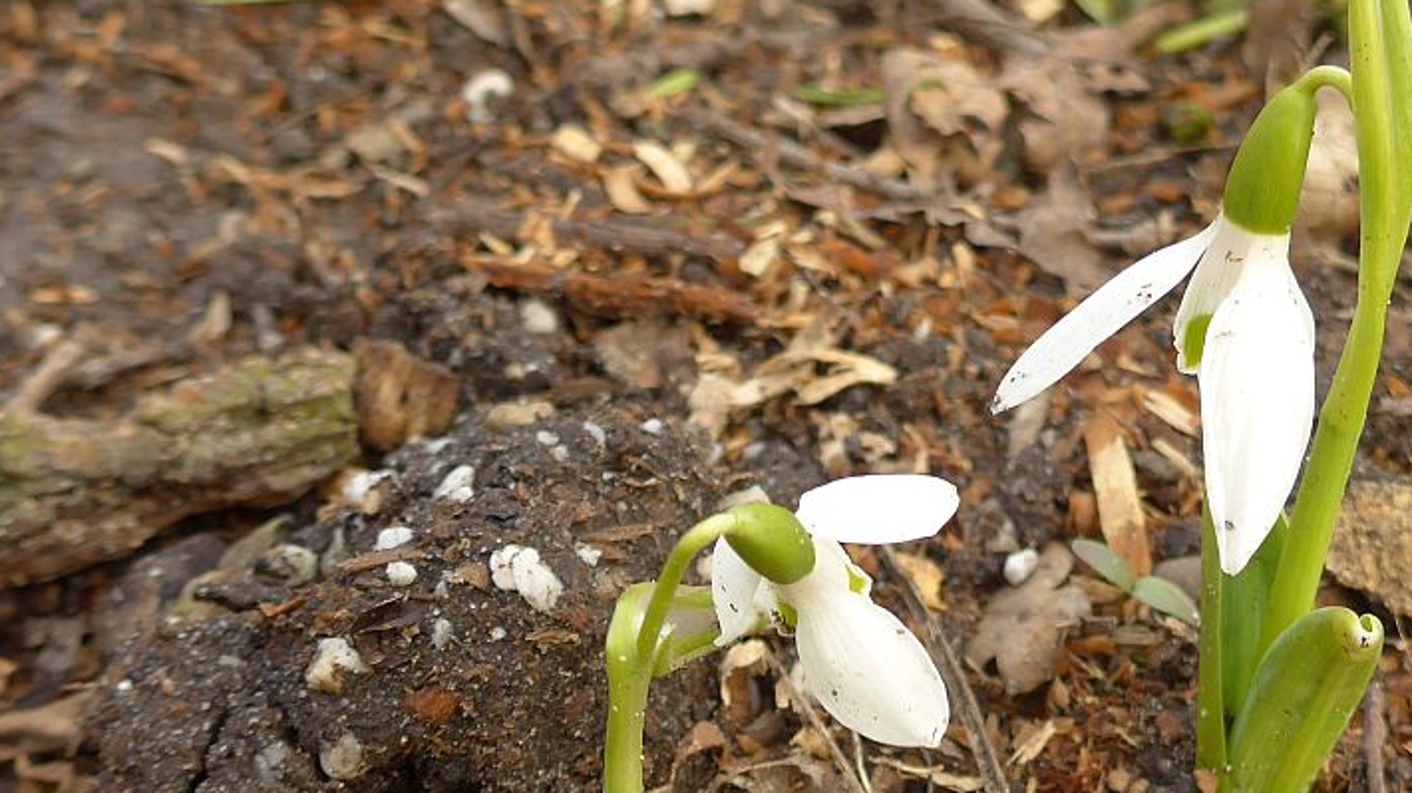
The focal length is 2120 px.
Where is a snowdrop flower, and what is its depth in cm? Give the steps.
Position in the image: (1224, 326)
Edge pixels: (1220, 565), (1277, 94)
Size in pixels = sqrt((1277 - 1220)^2 + (565 - 94)^2) = 474 px
Real size: about 3.0 cm
Depth = focal length * real size / size in pixels = 2120 * 3.0 / 474 = 13.4 cm
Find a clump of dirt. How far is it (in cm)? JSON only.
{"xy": [396, 684], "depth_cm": 15.4}
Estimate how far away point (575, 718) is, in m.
0.157
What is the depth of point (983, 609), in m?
0.179
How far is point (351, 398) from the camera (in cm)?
18.5
